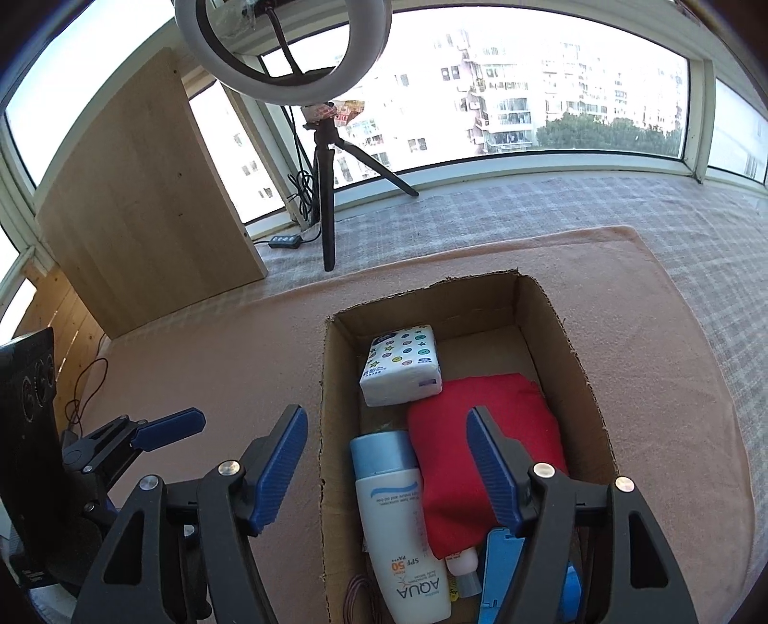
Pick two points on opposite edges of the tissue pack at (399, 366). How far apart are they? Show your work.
Physical span: about 5.2 cm
Edge pixels: (361, 375), (437, 358)
Span in the image = sqrt((437 - 361)^2 + (375 - 358)^2) = 78 px
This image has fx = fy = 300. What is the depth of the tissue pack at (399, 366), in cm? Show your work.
Distance from the camera = focal length * physical span / span in the image = 300 * 5.2 / 78 = 20.0 cm
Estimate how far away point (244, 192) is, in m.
0.459
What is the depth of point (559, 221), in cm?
32.4
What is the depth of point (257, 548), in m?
0.192
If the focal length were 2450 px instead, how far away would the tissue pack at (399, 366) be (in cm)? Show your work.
Distance from the camera = focal length * physical span / span in the image = 2450 * 5.2 / 78 = 163.3 cm
